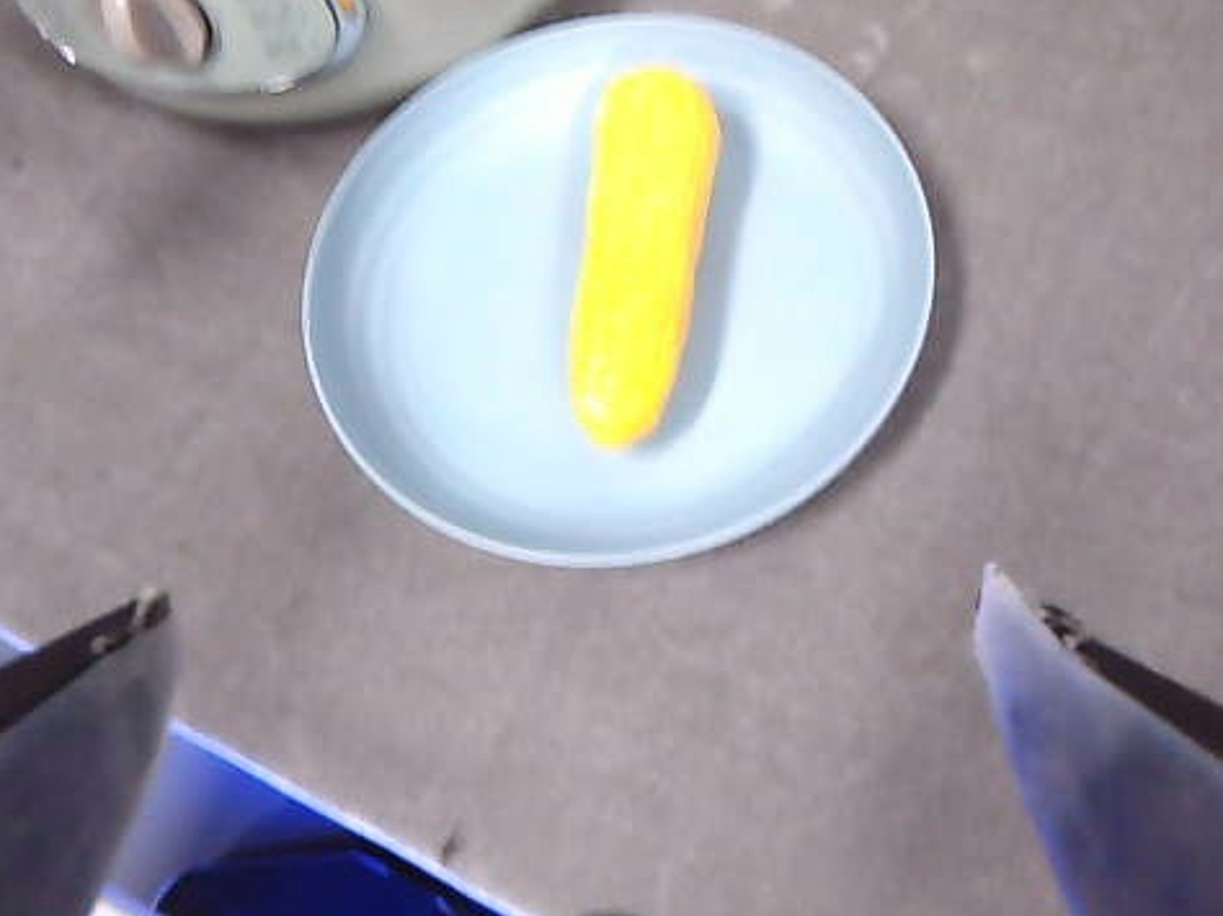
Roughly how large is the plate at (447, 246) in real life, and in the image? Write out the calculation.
True size ≈ 20.0 cm
Edge pixels: (305, 290), (930, 290)
Size in the image = 930 - 305 = 625 px
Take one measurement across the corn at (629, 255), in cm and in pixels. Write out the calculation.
True size ≈ 3.5 cm
Edge pixels: (583, 250), (696, 264)
Size in the image = sqrt((696 - 583)^2 + (264 - 250)^2) = 114 px
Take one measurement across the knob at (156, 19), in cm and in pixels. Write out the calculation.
True size ≈ 3.7 cm
Edge pixels: (90, 3), (210, 33)
Size in the image = sqrt((210 - 90)^2 + (33 - 3)^2) = 124 px
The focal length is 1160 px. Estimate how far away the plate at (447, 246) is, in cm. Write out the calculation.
Distance from the camera = focal length * true size / size in the image = 1160 * 20.0 / 625 = 37.1 cm
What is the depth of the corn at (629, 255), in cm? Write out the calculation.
Distance from the camera = focal length * true size / size in the image = 1160 * 3.5 / 114 = 35.6 cm
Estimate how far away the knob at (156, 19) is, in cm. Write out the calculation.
Distance from the camera = focal length * true size / size in the image = 1160 * 3.7 / 124 = 34.6 cm
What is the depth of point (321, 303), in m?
0.39
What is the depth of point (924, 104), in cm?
40.3
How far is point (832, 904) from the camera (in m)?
0.30
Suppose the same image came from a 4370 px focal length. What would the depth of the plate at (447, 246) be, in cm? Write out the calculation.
Distance from the camera = focal length * true size / size in the image = 4370 * 20.0 / 625 = 139.8 cm
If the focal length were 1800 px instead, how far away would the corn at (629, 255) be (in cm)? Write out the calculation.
Distance from the camera = focal length * true size / size in the image = 1800 * 3.5 / 114 = 55.3 cm
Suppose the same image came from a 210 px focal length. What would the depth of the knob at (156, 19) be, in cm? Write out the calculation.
Distance from the camera = focal length * true size / size in the image = 210 * 3.7 / 124 = 6.3 cm
